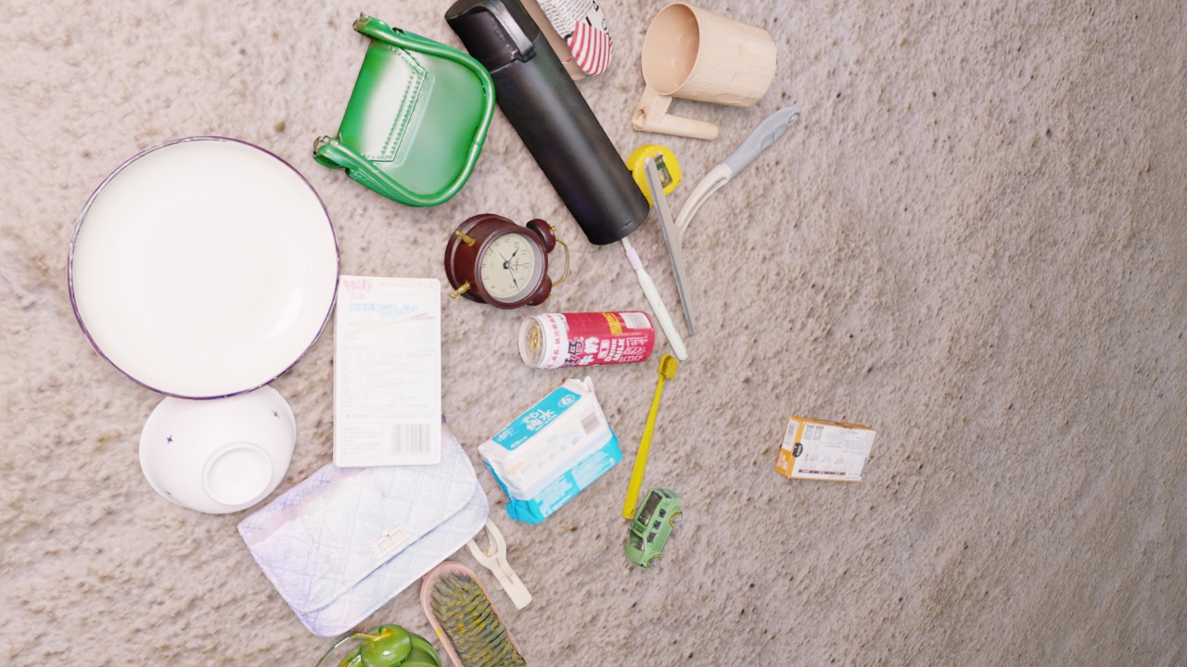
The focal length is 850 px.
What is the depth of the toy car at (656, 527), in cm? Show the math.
Opposite edges: (669, 490), (636, 564)
Actual size across the view: about 9.1 cm
Size in pixels = sqrt((669 - 636)^2 + (564 - 490)^2) = 81 px
Distance from the camera = focal length * actual size / size in pixels = 850 * 9.1 / 81 = 95.5 cm
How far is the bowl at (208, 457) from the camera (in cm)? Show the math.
Opposite edges: (138, 448), (294, 448)
Actual size across the view: about 12.1 cm
Size in pixels = 294 - 138 = 156 px
Distance from the camera = focal length * actual size / size in pixels = 850 * 12.1 / 156 = 65.9 cm
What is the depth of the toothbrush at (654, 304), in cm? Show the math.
Opposite edges: (623, 238), (684, 360)
Actual size across the view: about 14.2 cm
Size in pixels = sqrt((684 - 623)^2 + (360 - 238)^2) = 136 px
Distance from the camera = focal length * actual size / size in pixels = 850 * 14.2 / 136 = 88.8 cm
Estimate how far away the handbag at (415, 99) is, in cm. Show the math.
Opposite edges: (433, 40), (381, 195)
Actual size across the view: about 12.9 cm
Size in pixels = sqrt((433 - 381)^2 + (195 - 40)^2) = 163 px
Distance from the camera = focal length * actual size / size in pixels = 850 * 12.9 / 163 = 67.3 cm
